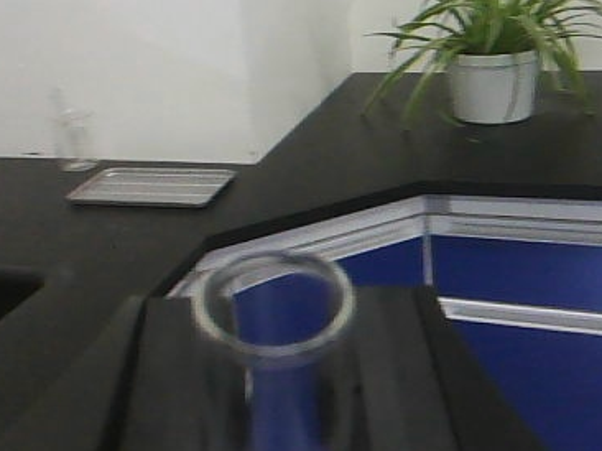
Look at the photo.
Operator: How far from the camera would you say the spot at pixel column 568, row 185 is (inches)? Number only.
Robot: 45.9
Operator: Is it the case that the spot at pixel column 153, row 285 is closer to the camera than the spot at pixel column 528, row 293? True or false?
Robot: true
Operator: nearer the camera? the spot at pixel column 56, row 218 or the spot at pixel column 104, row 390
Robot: spot at pixel column 104, row 390
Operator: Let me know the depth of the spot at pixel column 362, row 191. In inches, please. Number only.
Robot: 47.2
